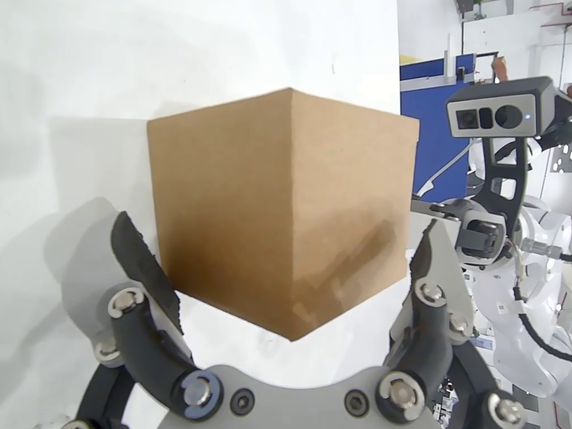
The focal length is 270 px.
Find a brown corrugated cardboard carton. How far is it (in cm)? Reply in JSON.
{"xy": [282, 197], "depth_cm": 8.6}
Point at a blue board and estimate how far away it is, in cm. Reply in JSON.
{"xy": [436, 148], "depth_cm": 102.8}
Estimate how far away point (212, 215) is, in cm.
10.4
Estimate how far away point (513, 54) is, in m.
5.626
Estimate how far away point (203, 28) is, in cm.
14.1
